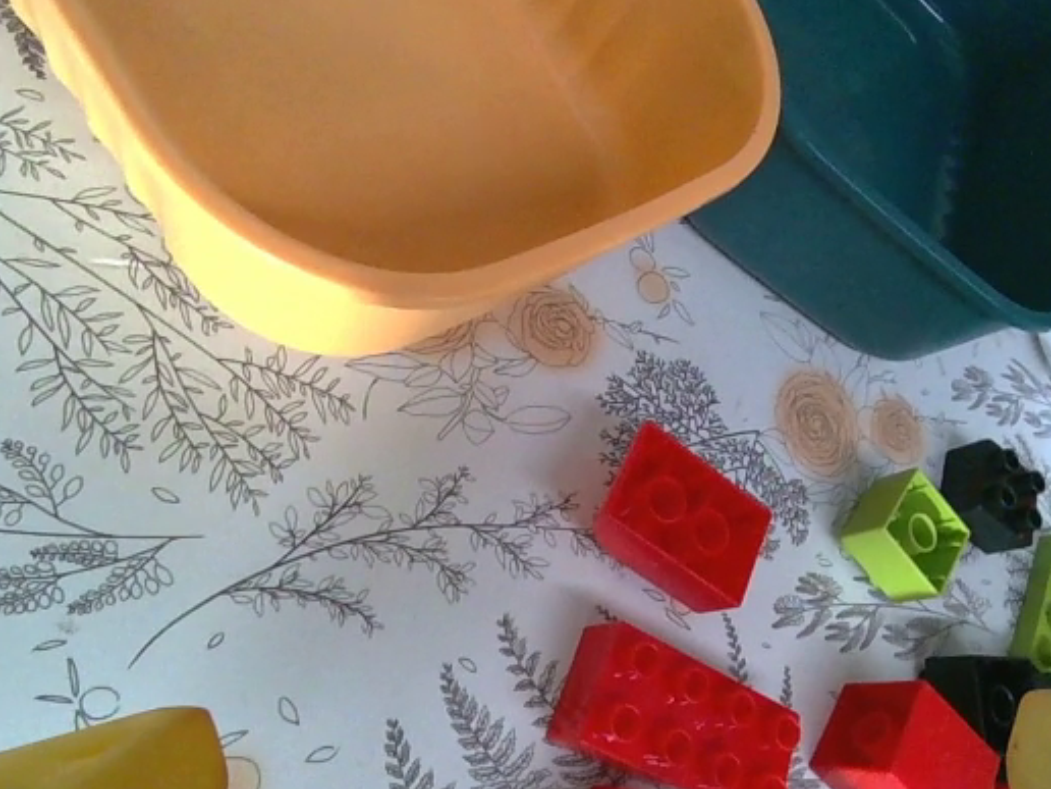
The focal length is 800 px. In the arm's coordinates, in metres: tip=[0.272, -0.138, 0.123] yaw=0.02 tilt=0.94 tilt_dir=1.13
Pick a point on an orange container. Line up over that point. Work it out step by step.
Orange container: at (390, 143)
Spot straight below the gripper: (370, 744)
Gap right in the picture ≈ -0.012 m, ignoring height (the point only appears right of the landing spot because of the viewpoint)
Gap up in the picture ≈ 0.157 m
Picture right, in the arm's axes = (cos(yaw), sin(yaw)) = (cos(0.02), sin(0.02)) = (1.000, 0.020)
Picture up, in the arm's axes = (-sin(yaw), cos(yaw)) = (-0.020, 1.000)
Move = gap right * picture right + gap up * picture up = -0.012 * (1.000, 0.020) + 0.157 * (-0.020, 1.000) = (-0.015, 0.157) m
Goal = tip + move = (0.272, -0.138) + (-0.015, 0.157) = (0.257, 0.019) m
Length of the move = sqrt((-0.015)^2 + 0.157^2) = 0.158 m
Already lined up (within 0.02 m)? 0.158 >= 0.02, so no
